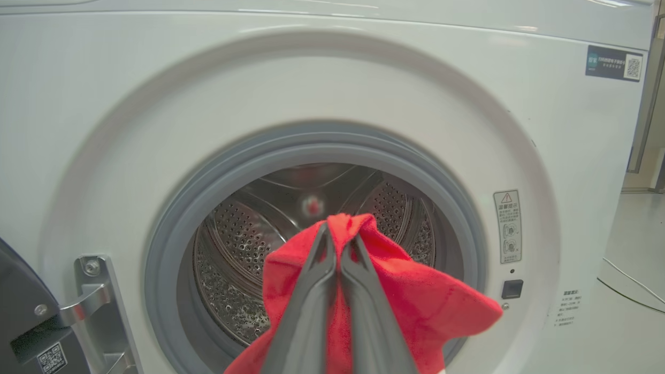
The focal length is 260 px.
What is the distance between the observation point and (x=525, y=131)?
201 mm

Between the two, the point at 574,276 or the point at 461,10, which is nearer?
the point at 461,10

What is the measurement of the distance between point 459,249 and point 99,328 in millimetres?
313

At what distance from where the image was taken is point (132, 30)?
0.153 metres

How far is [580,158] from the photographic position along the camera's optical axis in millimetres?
212

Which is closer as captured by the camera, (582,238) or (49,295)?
(49,295)

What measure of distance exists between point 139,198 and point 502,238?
311 millimetres

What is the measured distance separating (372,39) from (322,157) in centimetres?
8.9

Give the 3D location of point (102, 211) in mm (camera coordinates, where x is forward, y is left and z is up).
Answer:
(192, 174, -19)

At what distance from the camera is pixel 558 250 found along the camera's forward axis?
0.762 feet

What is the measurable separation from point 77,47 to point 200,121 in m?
0.082

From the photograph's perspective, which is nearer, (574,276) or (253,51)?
(253,51)

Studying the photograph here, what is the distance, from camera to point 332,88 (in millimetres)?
189

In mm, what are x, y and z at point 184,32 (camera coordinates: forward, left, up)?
(157, 92, 96)

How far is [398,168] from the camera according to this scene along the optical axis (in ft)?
0.680

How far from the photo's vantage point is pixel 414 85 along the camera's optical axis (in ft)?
0.631

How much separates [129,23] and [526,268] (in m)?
0.378

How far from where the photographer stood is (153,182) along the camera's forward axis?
19.2 cm

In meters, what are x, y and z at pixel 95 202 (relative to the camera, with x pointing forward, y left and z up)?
(0.189, 0.177, -0.012)

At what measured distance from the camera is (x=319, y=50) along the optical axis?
0.179 metres

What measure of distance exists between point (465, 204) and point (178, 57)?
24.2 centimetres
